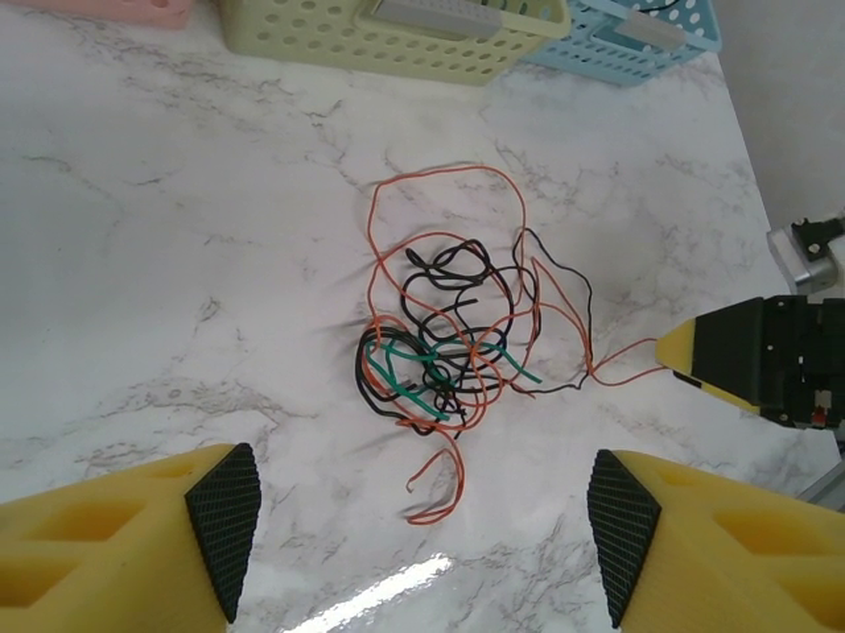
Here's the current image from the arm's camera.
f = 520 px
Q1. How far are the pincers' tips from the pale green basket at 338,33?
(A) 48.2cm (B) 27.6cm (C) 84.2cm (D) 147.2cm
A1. B

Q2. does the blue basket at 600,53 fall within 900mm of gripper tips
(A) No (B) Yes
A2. B

